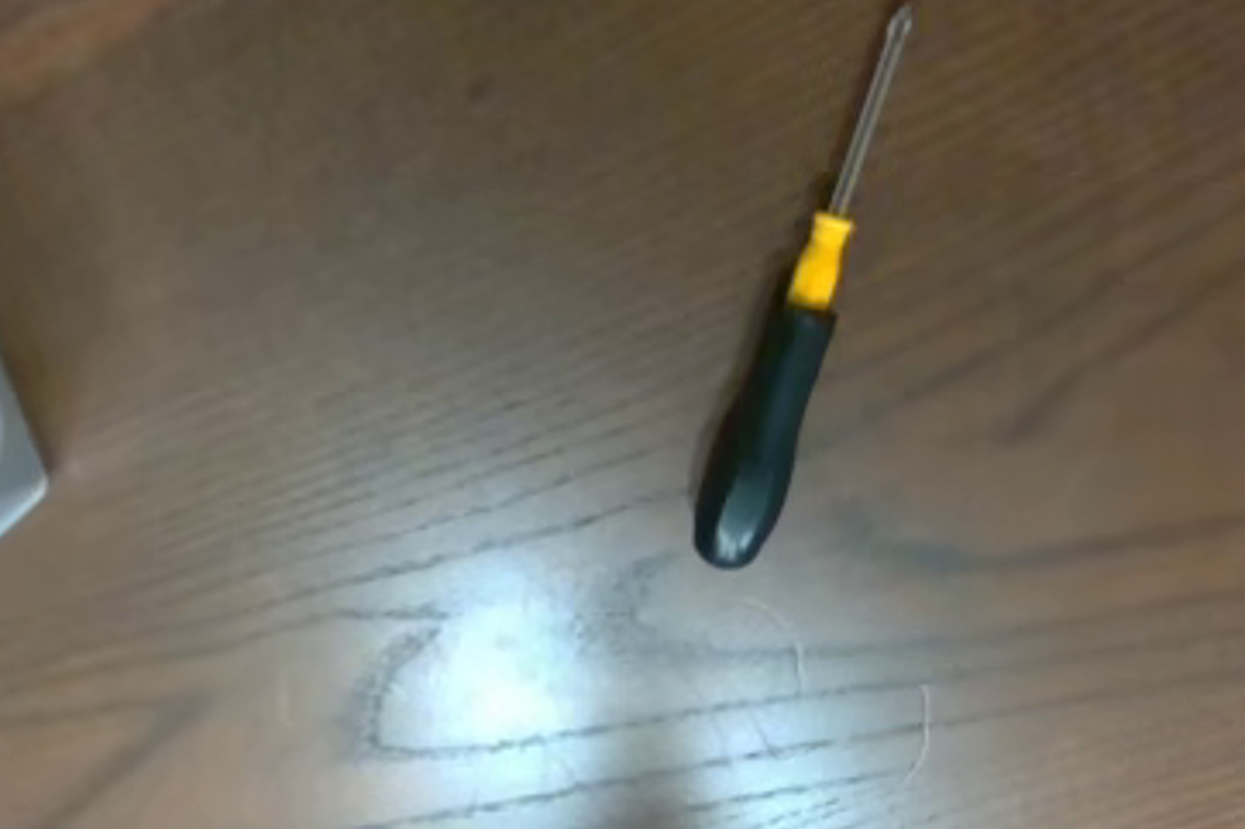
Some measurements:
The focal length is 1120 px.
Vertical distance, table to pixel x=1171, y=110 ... 0.0 cm
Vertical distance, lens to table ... 30.8 cm
